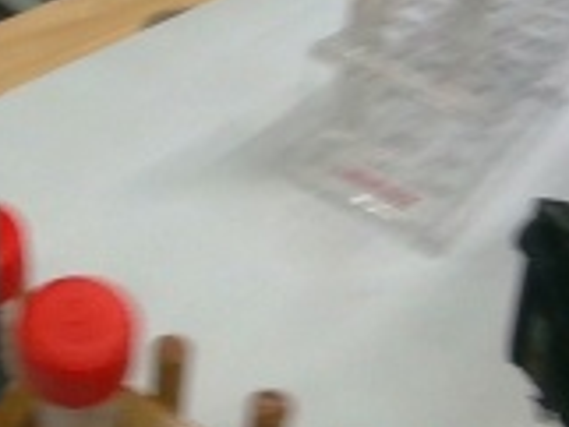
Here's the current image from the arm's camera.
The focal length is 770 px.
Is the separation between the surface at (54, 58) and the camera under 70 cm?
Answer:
Yes
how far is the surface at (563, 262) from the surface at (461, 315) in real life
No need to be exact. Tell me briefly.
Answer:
Roughly 23 cm in a straight line.
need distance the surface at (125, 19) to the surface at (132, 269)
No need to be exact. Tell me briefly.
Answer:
Estimated: 25 cm.
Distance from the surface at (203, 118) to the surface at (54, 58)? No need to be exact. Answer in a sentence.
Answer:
The distance is about 13 cm.
